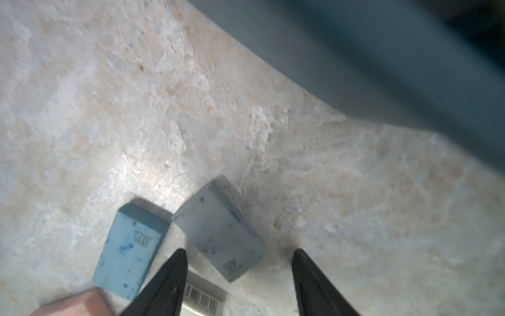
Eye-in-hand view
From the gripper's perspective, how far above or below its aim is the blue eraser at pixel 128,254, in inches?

0.3in up

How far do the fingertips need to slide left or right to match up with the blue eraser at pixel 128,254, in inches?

2.3in left

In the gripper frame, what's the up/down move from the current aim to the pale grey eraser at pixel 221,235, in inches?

0.7in up

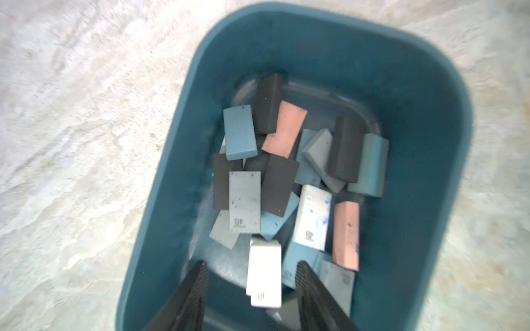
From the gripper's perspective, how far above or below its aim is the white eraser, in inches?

2.0in down

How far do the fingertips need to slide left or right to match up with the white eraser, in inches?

0.4in right

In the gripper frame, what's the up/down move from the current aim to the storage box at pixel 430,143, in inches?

1.9in up

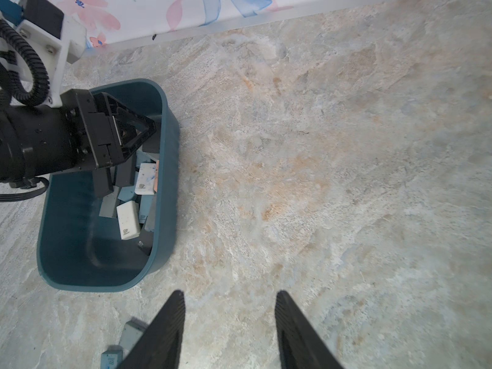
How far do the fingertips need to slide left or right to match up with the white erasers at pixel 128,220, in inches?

5.5in left

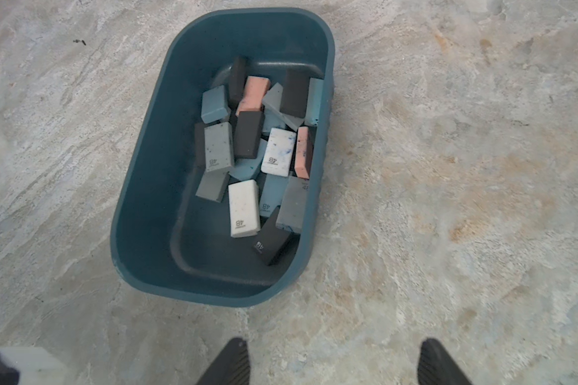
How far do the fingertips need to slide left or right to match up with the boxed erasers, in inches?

3.3in left

